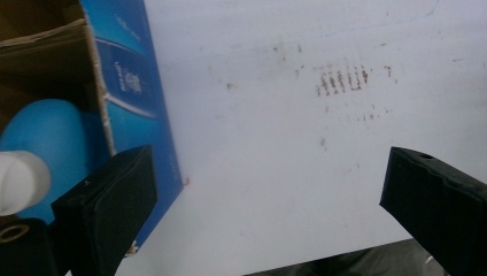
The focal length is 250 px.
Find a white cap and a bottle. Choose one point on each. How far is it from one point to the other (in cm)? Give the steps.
White cap: at (24, 169), depth: about 13.1 cm
Bottle: at (53, 133), depth: about 15.5 cm
Difference in the image plane: about 2.0 cm
Depth difference = 15.5 - 13.1 = 2.4 cm
Distance = sqrt(difference in the image plane^2 + depth difference^2) = sqrt(2.0^2 + 2.4^2) = 3.1 cm
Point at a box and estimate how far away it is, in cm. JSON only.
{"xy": [78, 58], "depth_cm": 20.3}
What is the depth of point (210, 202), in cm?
33.2
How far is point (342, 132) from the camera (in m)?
0.335
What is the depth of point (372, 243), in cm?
35.2
